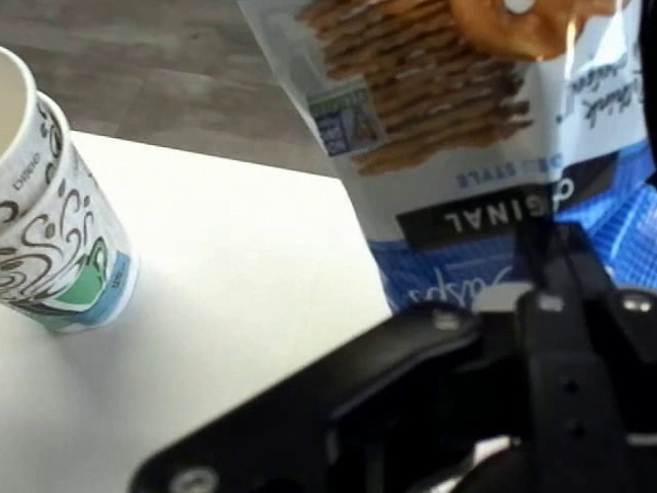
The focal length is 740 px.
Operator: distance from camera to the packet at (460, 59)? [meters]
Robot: 0.142 meters
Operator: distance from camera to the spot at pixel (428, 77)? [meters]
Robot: 0.146 meters
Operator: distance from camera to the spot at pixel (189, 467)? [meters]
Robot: 0.093 meters
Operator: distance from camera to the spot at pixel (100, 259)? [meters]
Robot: 0.373 meters
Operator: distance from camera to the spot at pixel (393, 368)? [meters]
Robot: 0.109 meters
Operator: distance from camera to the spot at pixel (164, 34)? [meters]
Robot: 1.734 meters
